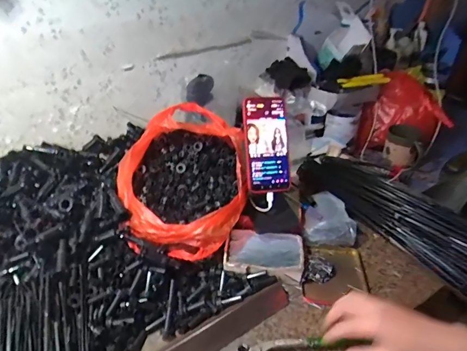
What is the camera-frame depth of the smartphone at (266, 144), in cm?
62.2
